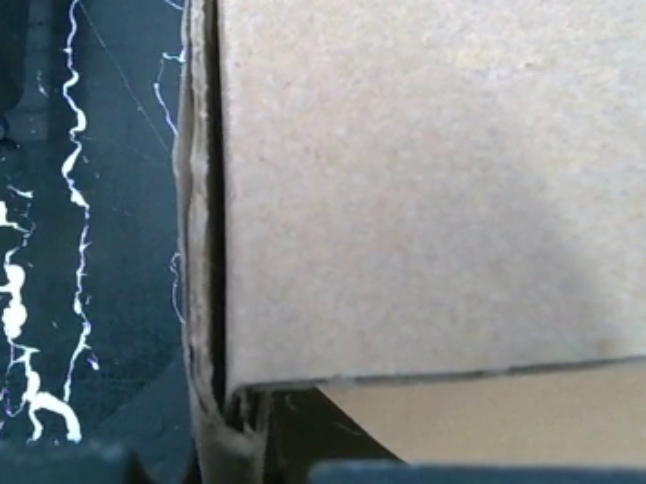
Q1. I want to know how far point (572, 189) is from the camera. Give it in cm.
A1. About 6.6 centimeters

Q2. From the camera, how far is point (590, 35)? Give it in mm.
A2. About 78 millimeters

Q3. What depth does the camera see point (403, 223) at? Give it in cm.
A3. About 6.3 centimeters

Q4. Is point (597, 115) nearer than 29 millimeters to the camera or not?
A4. No

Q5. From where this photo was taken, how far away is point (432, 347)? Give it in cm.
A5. About 5.7 centimeters

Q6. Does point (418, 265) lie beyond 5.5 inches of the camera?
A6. No

